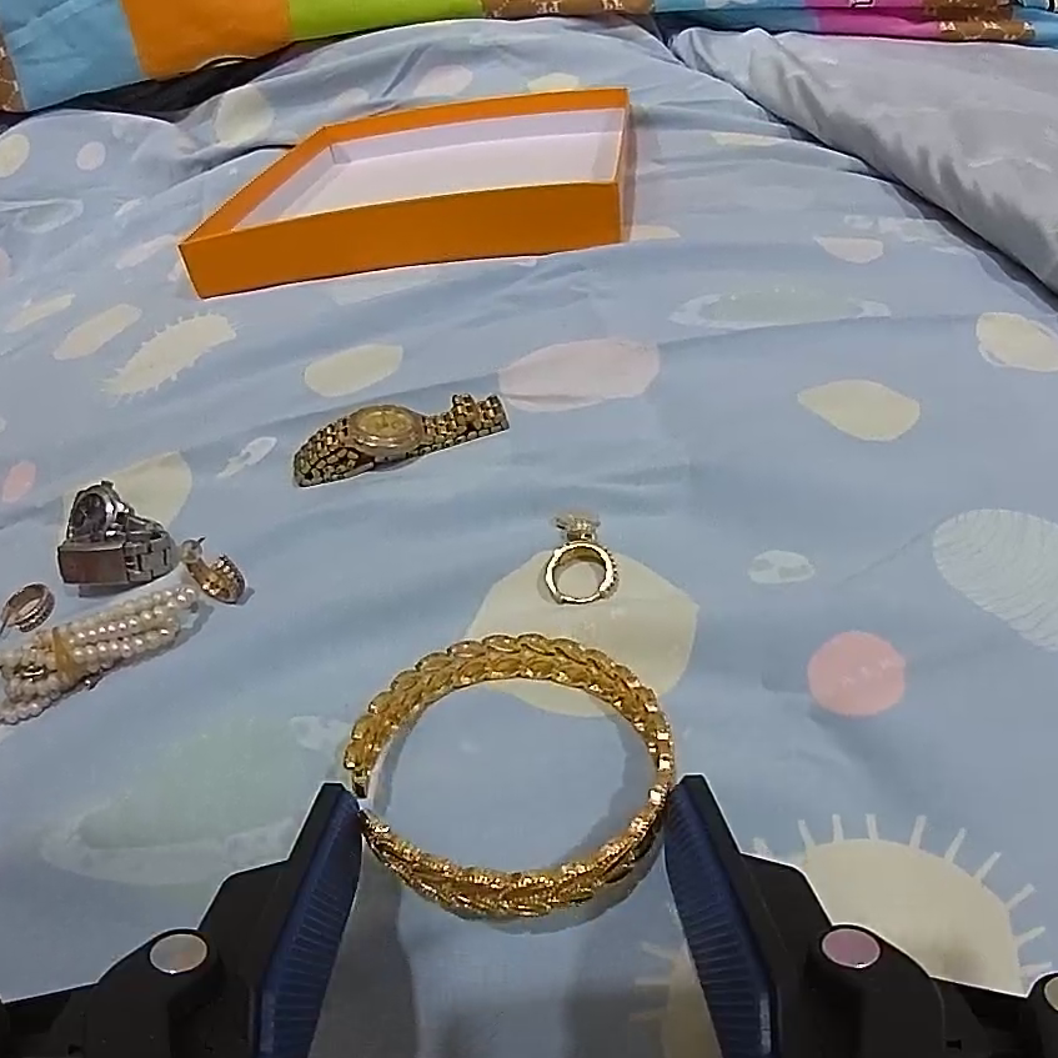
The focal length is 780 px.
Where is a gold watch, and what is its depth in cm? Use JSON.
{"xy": [381, 435], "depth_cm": 21.2}
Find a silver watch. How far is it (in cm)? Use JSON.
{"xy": [110, 542], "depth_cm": 19.6}
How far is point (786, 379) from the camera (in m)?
0.21
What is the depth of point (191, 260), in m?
0.32
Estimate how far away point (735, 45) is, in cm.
47.3
